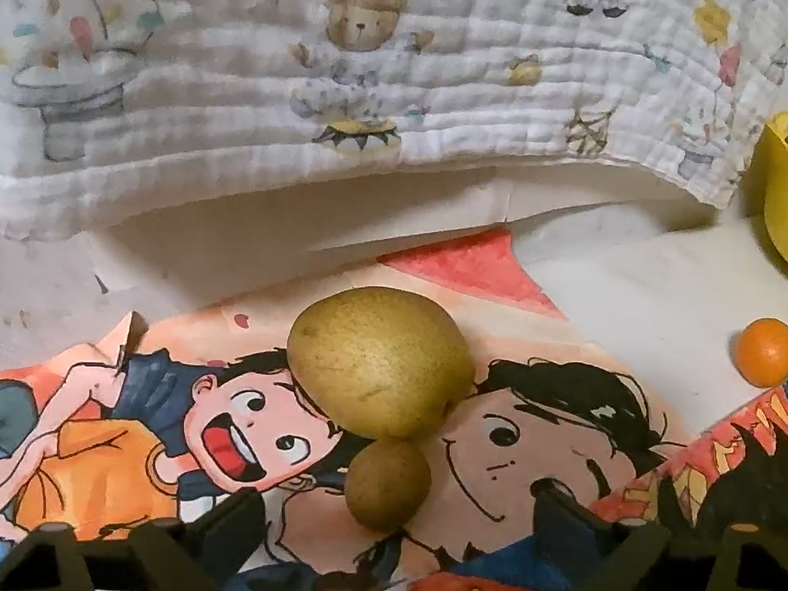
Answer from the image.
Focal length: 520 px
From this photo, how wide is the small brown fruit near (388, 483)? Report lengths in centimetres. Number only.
3.1
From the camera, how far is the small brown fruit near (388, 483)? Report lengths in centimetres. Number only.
15.7
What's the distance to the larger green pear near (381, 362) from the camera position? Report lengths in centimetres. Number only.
16.5
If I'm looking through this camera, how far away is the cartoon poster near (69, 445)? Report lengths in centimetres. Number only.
18.0
